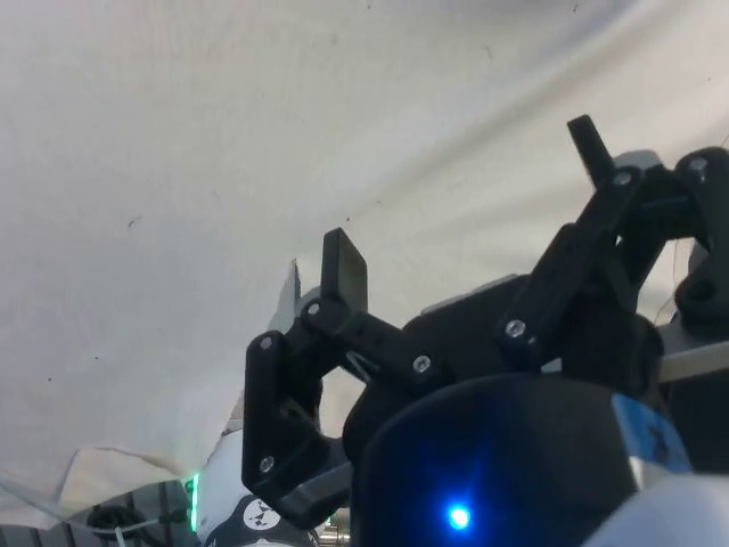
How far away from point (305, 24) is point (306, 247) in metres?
0.209

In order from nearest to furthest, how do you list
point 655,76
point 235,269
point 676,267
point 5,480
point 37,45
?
point 37,45 < point 655,76 < point 235,269 < point 676,267 < point 5,480

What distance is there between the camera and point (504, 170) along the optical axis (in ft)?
2.140

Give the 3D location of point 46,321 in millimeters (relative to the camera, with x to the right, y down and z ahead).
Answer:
(-317, 36, 691)

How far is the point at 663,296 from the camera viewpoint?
758 mm

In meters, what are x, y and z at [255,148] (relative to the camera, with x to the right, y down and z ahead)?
(-0.098, -0.121, 0.612)

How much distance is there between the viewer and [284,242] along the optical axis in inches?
26.36

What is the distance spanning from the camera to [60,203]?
2.038 ft

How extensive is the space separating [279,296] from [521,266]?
0.251 m

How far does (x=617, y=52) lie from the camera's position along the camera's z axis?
0.600m

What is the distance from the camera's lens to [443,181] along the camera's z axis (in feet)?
2.136

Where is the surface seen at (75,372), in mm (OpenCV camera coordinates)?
(-305, 91, 732)

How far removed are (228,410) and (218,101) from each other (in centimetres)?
35.7

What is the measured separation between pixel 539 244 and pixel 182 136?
36.0cm

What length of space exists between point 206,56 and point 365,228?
21.1 cm

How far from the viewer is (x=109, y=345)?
717mm

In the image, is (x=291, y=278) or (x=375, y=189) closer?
(x=375, y=189)

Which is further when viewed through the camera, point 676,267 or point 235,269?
point 676,267

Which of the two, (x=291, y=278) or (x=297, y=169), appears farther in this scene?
(x=291, y=278)

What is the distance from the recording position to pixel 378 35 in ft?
1.866

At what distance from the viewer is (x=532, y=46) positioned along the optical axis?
588 millimetres

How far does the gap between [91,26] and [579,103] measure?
412 mm

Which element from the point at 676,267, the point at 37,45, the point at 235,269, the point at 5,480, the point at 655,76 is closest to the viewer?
the point at 37,45
